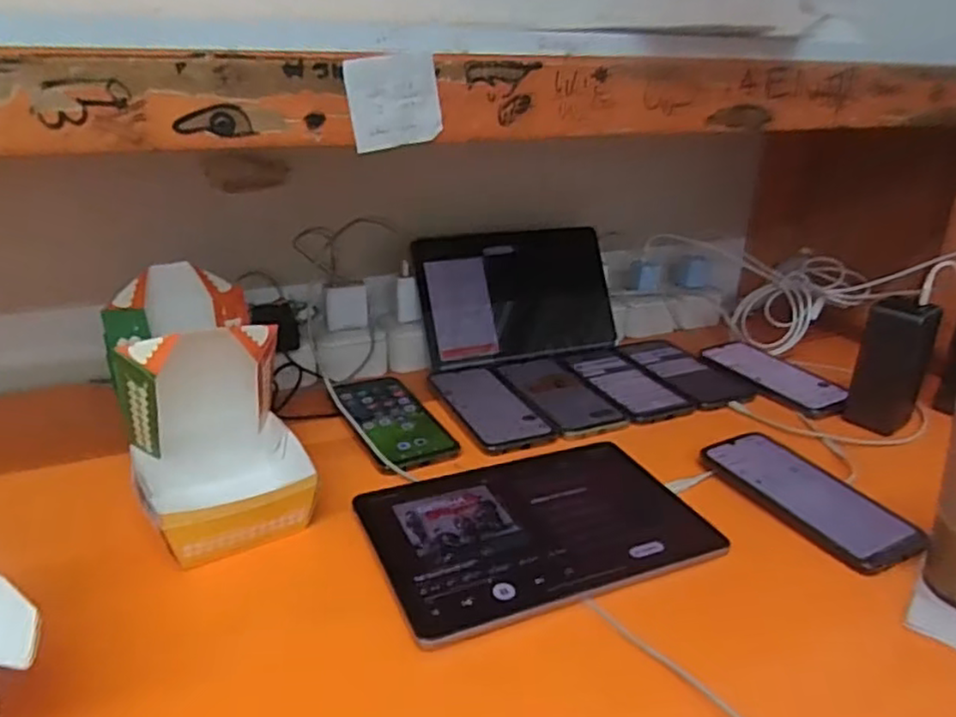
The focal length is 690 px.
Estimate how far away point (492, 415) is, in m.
0.721
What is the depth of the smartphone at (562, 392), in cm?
75.7
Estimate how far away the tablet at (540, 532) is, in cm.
53.7
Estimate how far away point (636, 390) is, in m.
0.776
